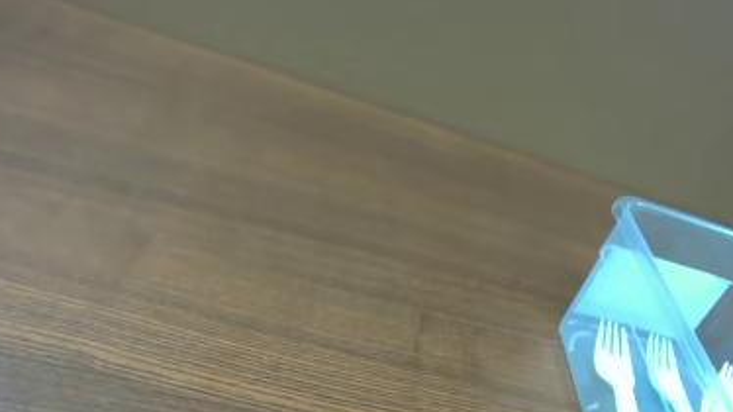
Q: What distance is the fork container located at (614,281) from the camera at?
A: 37.3 cm from the camera.
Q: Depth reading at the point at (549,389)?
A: Around 36.3 cm.
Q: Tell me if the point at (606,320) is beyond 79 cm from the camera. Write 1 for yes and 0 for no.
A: 0
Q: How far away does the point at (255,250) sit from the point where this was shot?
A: It's about 38.6 cm away.
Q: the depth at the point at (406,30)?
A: Maybe 58.0 cm.
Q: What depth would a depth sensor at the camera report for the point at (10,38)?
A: The camera is 50.1 cm from the point at (10,38).
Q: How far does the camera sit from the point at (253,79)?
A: Roughly 57.7 cm.
